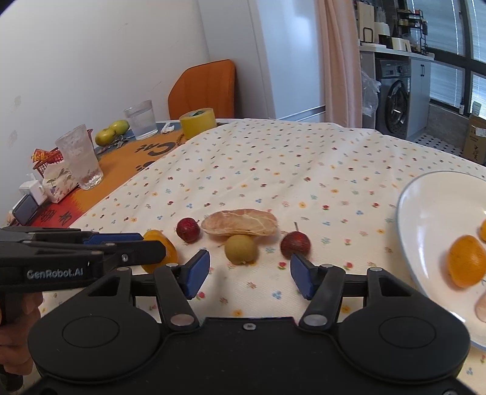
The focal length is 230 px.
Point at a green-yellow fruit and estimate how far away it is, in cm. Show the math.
Pixel: (241, 248)
Opposite edges: (224, 250), (258, 248)
Apparent span = sqrt((258 - 224)^2 + (250 - 248)^2) = 34 px
Physical span ≈ 2.8 cm
Distance from the camera = focal length * physical span / apparent span = 230 * 2.8 / 34 = 18.9 cm
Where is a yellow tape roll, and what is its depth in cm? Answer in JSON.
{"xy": [197, 122], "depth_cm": 45.8}
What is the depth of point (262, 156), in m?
0.348
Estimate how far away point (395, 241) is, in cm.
17.6
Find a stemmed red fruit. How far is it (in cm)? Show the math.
Pixel: (295, 244)
Opposite edges: (279, 246), (310, 242)
Apparent span = sqrt((310 - 279)^2 + (246 - 242)^2) = 31 px
Physical span ≈ 2.6 cm
Distance from the camera = focal length * physical span / apparent span = 230 * 2.6 / 31 = 19.3 cm
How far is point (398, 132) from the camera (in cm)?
152.0
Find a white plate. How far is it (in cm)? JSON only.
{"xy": [425, 219], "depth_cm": 17.0}
